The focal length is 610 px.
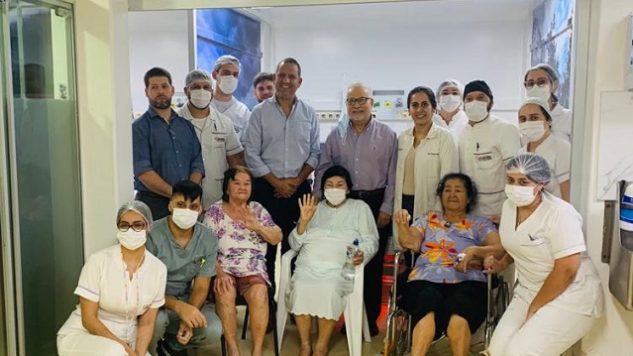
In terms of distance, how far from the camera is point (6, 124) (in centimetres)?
269

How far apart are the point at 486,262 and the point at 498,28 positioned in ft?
16.1

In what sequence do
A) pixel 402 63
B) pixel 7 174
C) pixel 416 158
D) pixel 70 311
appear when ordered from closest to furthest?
pixel 7 174 < pixel 70 311 < pixel 416 158 < pixel 402 63

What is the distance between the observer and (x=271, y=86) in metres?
5.07

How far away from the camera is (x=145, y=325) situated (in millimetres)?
2968

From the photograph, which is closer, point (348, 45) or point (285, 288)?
point (285, 288)

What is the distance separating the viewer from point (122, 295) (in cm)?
289

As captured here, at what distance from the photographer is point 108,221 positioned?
3.28 m

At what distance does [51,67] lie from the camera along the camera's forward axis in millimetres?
3044

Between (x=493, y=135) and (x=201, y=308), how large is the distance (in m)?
2.00

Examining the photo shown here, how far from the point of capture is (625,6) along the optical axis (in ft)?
9.23

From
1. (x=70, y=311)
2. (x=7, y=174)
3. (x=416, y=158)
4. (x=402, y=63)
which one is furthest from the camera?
(x=402, y=63)

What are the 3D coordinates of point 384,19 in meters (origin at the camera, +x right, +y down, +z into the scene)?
(0.81, -1.89, 7.42)

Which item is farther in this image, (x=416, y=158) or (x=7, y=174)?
(x=416, y=158)

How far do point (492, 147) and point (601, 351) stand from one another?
130cm

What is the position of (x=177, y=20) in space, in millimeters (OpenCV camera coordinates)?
(-1429, -1618, 6325)

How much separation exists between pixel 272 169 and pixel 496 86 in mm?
4194

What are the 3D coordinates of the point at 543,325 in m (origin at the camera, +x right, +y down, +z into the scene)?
(1.02, 0.66, 2.77)

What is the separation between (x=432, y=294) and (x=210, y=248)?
123cm

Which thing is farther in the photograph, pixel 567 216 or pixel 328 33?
pixel 328 33

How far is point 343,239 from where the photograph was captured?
146 inches

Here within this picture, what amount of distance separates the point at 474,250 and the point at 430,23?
15.6ft

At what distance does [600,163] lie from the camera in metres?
2.87
